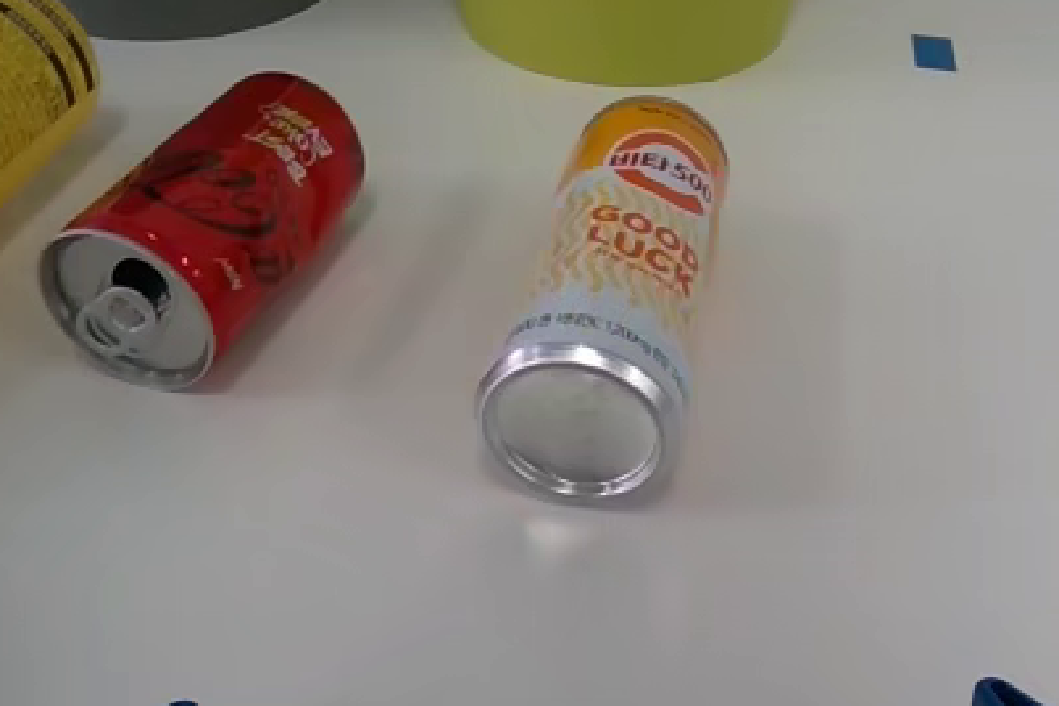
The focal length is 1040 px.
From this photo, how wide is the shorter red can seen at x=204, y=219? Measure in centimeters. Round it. It's about 5 cm across.
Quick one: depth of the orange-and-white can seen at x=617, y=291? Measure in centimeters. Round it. I'd estimate 26 cm.
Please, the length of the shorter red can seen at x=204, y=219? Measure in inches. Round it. I'd guess 4 in.
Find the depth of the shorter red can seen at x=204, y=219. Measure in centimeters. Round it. 28 cm from the camera.
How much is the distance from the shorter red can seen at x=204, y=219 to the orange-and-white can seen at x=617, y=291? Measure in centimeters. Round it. Best guess: 12 cm.
